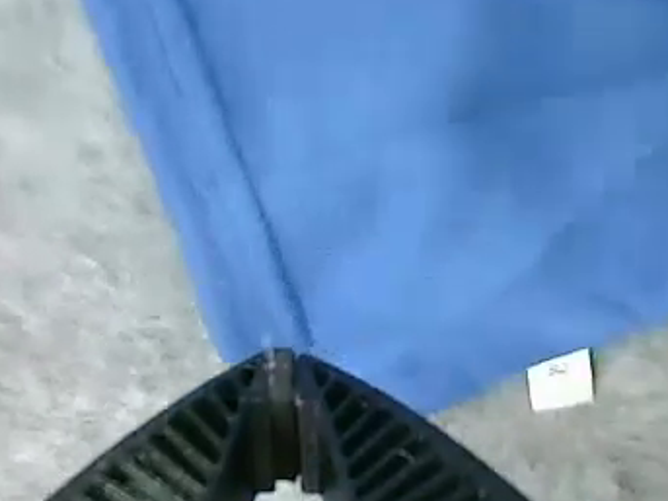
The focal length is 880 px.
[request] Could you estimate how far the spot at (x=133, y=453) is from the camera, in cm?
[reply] That's 10.3 centimeters.
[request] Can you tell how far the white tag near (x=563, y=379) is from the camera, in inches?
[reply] Around 7.7 inches.
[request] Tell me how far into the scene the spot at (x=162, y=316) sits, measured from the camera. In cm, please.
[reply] That's 19.9 centimeters.
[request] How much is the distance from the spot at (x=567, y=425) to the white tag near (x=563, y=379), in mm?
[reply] approx 11 millimeters
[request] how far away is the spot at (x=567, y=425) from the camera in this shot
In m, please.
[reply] That's 0.198 meters.
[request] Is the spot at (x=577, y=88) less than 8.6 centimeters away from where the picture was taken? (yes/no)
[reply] No
